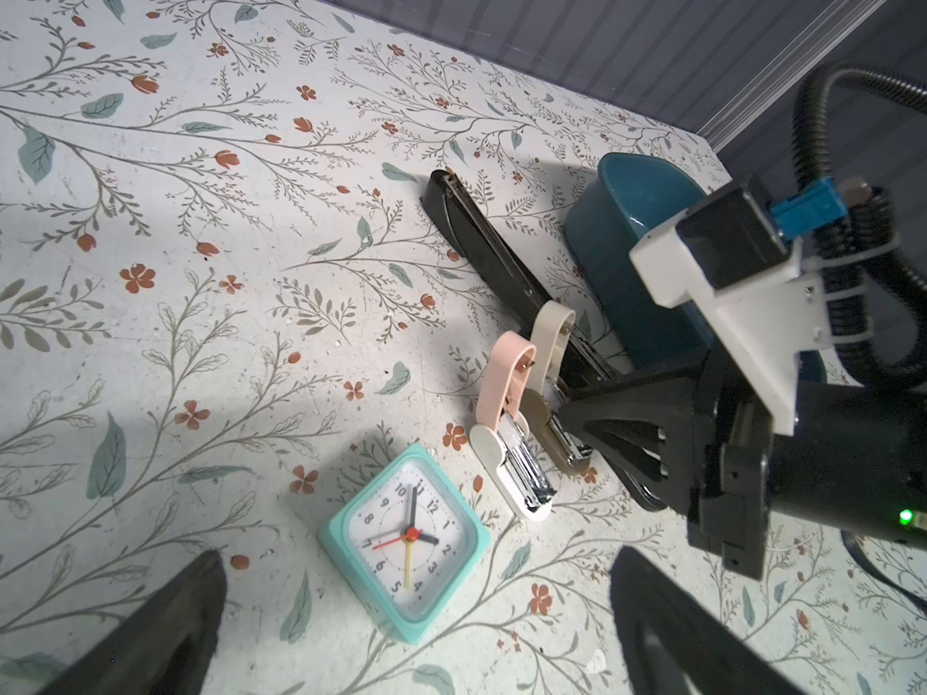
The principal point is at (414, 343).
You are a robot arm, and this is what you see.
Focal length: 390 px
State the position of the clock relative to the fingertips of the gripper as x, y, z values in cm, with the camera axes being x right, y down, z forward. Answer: (-0.4, 3.4, 8.9)
